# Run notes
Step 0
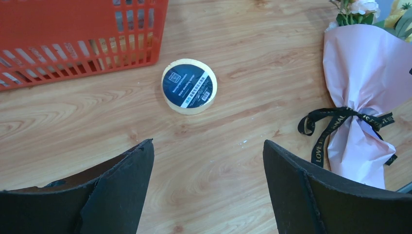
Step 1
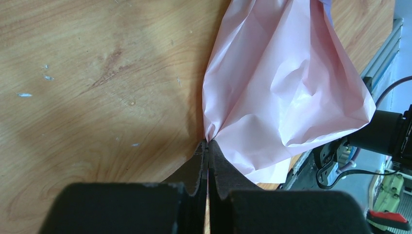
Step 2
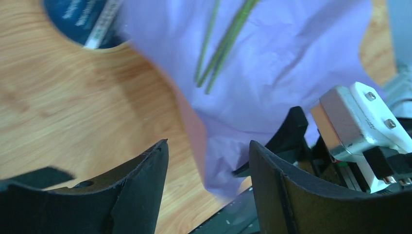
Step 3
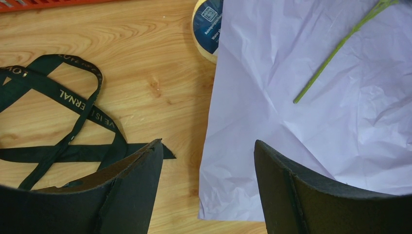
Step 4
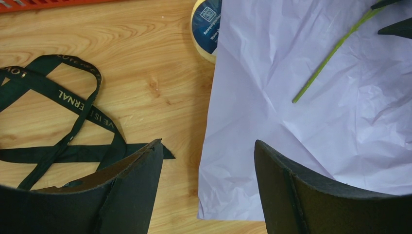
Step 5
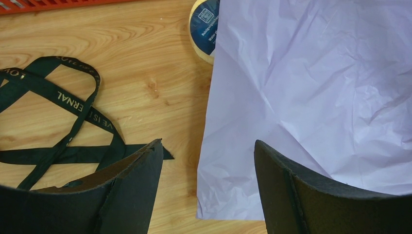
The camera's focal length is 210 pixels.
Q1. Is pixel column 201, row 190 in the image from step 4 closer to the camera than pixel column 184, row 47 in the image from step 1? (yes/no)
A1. No.

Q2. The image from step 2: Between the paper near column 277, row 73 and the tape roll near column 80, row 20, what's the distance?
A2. 30.9 cm.

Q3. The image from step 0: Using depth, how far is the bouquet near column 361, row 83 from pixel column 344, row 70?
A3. 4.5 cm.

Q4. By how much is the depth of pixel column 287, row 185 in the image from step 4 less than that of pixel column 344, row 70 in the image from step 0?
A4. 37.5 cm.

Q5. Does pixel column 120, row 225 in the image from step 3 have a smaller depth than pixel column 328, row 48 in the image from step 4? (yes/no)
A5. Yes.

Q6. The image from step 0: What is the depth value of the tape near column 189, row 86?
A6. 39.3 cm.

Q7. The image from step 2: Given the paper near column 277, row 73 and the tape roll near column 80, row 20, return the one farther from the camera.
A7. The paper.

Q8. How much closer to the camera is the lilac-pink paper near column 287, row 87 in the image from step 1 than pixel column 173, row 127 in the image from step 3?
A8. 18.2 cm.

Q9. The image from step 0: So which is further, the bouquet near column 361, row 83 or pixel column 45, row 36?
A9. The bouquet near column 361, row 83.

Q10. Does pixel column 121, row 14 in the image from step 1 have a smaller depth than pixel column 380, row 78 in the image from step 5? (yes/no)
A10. Yes.

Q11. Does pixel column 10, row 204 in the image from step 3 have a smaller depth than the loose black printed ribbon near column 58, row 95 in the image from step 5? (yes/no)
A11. Yes.

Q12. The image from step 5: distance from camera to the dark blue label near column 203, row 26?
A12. 30.3 cm.

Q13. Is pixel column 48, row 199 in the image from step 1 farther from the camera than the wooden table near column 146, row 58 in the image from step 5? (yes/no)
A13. No.

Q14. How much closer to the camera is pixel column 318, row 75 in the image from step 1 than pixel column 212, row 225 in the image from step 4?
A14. 16.1 cm.

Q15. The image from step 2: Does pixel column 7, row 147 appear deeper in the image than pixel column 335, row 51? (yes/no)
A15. No.

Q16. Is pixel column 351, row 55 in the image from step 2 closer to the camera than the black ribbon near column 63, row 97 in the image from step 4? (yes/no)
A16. No.

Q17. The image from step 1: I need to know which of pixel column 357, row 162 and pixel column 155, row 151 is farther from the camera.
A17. Pixel column 357, row 162.

